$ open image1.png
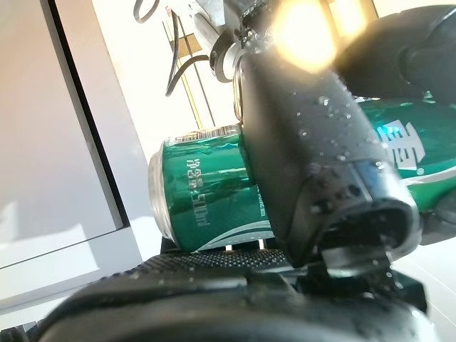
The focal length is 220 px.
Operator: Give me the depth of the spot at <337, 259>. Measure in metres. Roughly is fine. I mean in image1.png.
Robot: approx. 0.05 m
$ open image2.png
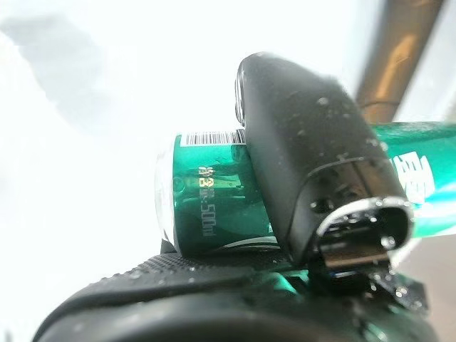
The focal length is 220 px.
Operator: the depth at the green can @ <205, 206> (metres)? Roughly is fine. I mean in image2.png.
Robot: approx. 0.07 m
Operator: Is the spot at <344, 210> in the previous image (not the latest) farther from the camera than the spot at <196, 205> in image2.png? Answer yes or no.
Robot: no
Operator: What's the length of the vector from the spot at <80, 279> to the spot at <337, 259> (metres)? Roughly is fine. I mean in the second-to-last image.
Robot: approx. 0.36 m
